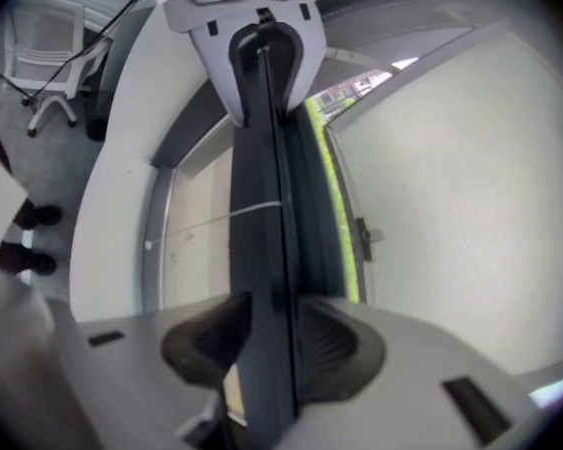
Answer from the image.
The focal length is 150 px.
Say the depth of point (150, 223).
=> 0.502 m
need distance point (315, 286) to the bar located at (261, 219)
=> 0.077 m
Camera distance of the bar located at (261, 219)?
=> 0.140 m
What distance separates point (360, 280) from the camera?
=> 0.346 m
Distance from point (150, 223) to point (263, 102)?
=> 0.650 m
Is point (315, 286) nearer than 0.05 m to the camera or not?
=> No
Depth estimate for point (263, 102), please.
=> 0.160 m
